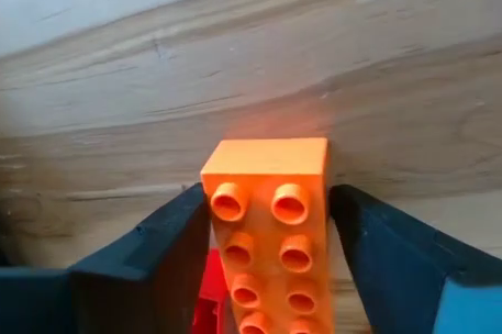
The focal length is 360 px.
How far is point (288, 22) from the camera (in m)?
0.087
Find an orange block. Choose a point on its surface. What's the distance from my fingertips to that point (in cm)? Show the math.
Where the fingertips would meet: at (282, 201), depth ≈ 11.0 cm
Orange block: at (263, 175), depth ≈ 8.7 cm
Forward = object depth − fingertip depth = 8.7 − 11.0 = -2.3 cm
Right of the fingertips ≈ -0.7 cm
Down from the fingertips ≈ -1.0 cm
Straight-line distance = √(forward² + right² + down²) = √((-2.3)² + (-0.7)² + (-1.0)²) = 2.6 cm
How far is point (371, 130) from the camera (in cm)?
9.4
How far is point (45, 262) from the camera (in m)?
0.162
